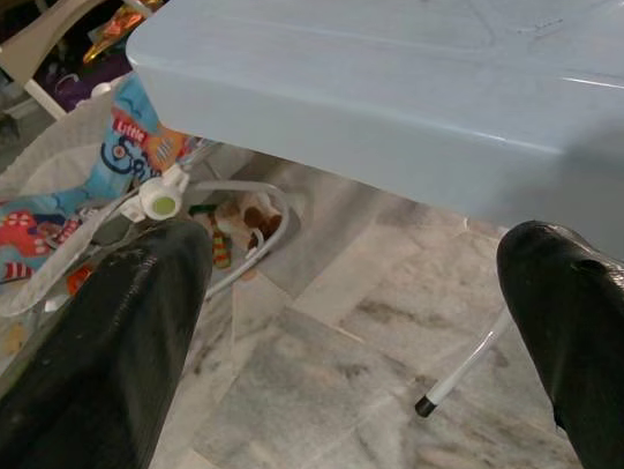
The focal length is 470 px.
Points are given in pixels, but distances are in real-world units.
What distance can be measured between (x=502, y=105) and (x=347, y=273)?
2.797ft

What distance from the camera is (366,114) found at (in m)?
0.161

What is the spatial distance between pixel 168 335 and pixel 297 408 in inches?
32.83

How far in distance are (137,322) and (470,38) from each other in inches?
6.08

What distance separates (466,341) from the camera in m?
0.859

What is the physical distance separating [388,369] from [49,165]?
81.7 cm

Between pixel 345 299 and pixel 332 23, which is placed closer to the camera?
pixel 332 23

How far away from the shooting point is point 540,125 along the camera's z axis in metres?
0.139

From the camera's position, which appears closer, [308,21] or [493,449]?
[308,21]

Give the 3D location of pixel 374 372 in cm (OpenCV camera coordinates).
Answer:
(11.4, 25.0, 86.5)

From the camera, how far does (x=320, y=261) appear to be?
1023mm

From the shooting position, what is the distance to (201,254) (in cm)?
9.8

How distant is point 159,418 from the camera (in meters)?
0.080

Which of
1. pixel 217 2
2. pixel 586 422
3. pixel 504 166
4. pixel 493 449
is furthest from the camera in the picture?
pixel 493 449

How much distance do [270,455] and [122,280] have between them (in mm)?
846

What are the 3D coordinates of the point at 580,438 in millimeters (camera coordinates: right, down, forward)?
(42, 32, 73)

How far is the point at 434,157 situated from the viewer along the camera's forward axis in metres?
0.157

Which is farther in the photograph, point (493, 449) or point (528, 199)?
point (493, 449)

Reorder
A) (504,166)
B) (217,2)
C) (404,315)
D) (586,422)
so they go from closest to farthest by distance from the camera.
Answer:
1. (586,422)
2. (504,166)
3. (217,2)
4. (404,315)

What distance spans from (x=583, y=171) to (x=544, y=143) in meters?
0.013

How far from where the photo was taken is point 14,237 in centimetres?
93.0

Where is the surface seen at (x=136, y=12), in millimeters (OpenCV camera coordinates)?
(-532, -675, 1426)

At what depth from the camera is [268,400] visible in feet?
2.881
